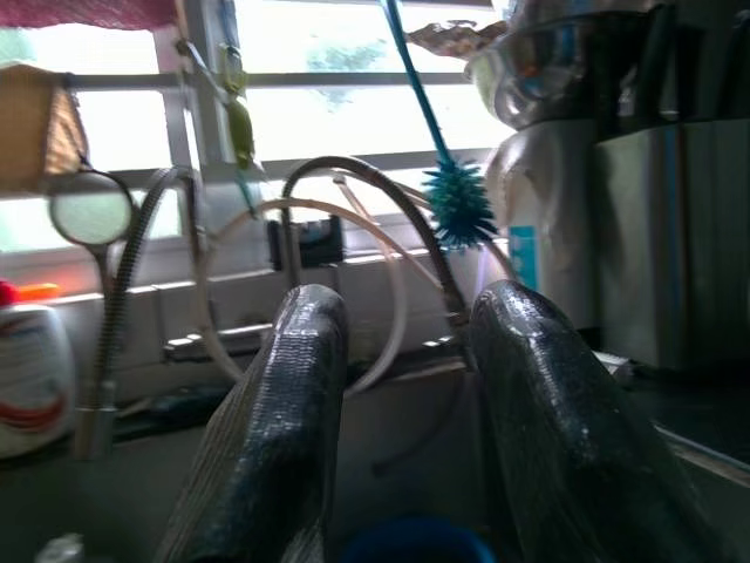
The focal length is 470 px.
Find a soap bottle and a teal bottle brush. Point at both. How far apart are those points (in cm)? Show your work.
Soap bottle: at (29, 375), depth ≈ 43.3 cm
Teal bottle brush: at (457, 199), depth ≈ 43.1 cm
Offset across the image ≈ 42.8 cm
Depth offset = 43.3 − 43.1 = 0.2 cm
Total distance = √(offset across the image² + depth offset²) = √(42.8² + 0.2²) = 42.8 cm
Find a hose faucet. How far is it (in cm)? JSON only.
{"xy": [375, 224], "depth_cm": 51.8}
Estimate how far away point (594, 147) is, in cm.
48.0
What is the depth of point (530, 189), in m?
0.514
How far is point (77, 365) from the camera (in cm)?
48.6
